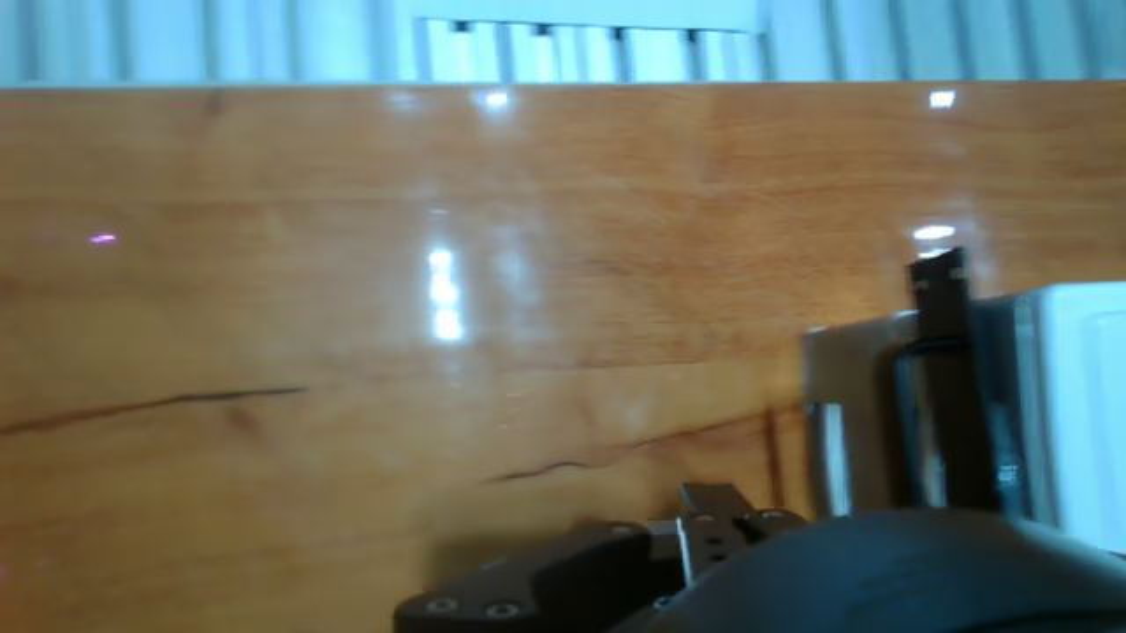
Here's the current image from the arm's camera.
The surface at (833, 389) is forty-three millimetres above the table.
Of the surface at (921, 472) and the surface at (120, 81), the surface at (921, 472) is higher.
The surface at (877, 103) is zero millimetres above the table.
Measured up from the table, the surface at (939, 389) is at one hundred fifty-five millimetres.
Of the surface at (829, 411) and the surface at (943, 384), the surface at (943, 384) is higher.
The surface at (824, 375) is thirty-one millimetres above the table.
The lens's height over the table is four hundred forty-three millimetres.
